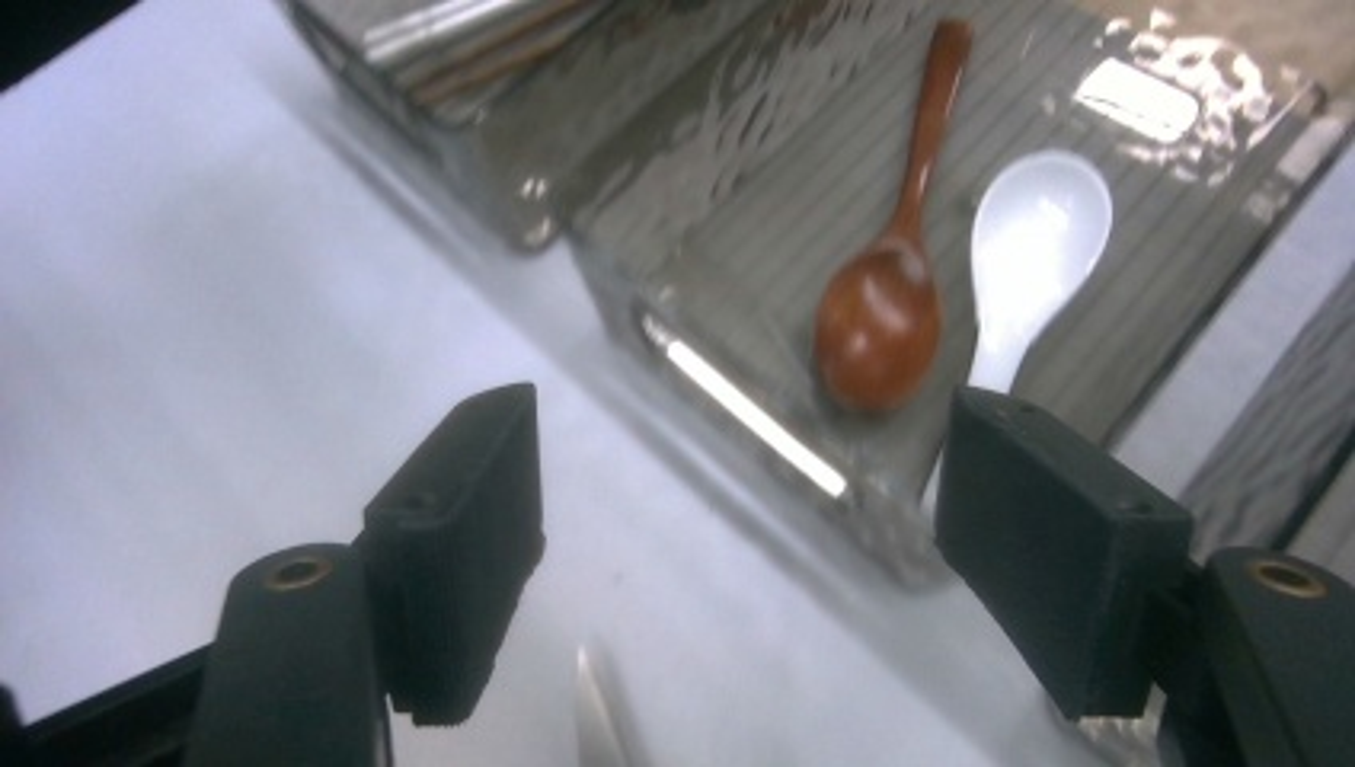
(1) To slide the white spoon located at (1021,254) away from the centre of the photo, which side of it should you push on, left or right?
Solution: Left.
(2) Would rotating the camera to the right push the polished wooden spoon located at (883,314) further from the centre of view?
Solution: No.
